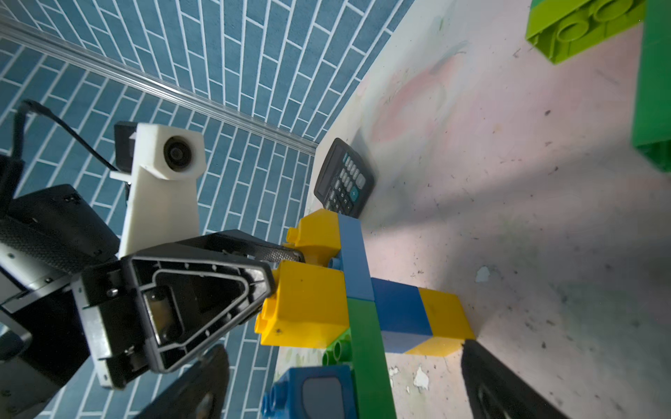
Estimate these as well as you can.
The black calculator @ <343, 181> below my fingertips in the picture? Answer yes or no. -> No.
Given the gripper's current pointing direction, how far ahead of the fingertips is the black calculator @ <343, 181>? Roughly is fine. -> Looks like 32 cm.
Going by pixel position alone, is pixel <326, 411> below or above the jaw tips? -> Pixel <326, 411> appears below the jaw tips in the picture.
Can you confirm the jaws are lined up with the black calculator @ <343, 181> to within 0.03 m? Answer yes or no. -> No.
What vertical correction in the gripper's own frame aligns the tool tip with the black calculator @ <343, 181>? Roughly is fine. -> Move the gripper 4 cm down.
